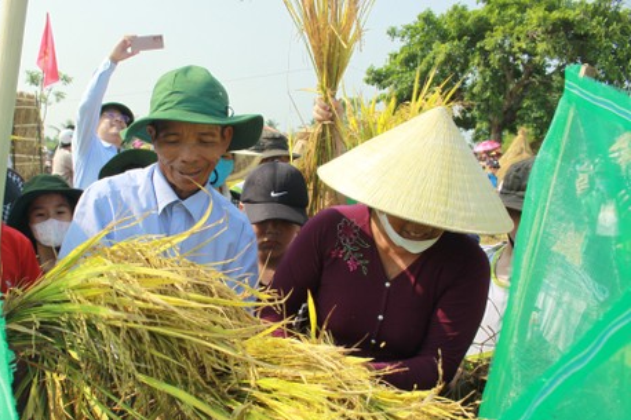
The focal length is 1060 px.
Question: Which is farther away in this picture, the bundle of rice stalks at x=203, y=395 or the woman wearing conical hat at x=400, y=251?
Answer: woman wearing conical hat

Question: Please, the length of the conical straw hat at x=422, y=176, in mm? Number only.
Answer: 428

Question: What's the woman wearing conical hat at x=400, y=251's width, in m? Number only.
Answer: 0.458

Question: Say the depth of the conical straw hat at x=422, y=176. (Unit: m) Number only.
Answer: 2.452

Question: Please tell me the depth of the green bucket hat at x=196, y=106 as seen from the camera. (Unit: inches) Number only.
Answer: 105.8

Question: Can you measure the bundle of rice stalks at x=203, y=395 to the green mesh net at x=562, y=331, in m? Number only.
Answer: 0.707

